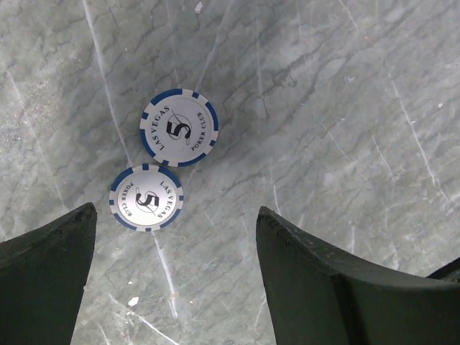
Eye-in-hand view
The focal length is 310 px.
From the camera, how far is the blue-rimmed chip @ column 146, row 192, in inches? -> It's 6.6 inches away.
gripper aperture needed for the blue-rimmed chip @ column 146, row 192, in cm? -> Approximately 4.0 centimeters.
